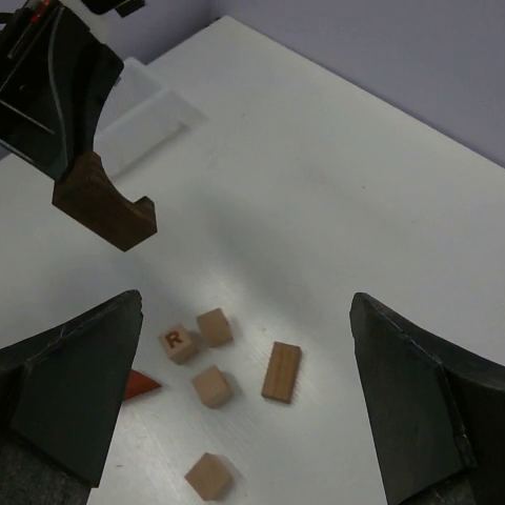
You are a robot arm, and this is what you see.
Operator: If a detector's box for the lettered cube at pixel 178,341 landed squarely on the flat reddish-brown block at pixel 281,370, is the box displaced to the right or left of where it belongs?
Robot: right
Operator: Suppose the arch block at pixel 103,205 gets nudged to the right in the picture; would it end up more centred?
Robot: yes
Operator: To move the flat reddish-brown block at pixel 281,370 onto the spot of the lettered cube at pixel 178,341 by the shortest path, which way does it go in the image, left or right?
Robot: left
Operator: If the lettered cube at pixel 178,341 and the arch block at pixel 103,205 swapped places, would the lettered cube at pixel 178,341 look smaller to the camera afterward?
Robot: no
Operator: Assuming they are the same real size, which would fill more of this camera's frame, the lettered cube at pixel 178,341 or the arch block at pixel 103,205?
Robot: the arch block
